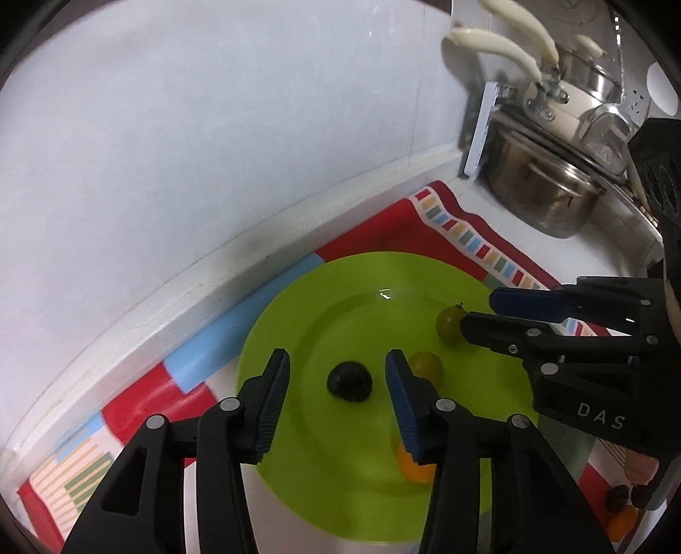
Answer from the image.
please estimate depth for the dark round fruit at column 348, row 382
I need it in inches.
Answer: Its depth is about 5.9in.
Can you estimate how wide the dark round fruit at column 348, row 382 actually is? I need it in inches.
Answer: Maybe 1.1in.
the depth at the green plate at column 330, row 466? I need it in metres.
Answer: 0.133m from the camera.
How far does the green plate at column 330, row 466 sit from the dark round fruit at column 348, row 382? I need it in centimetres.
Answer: I get 5.6cm.
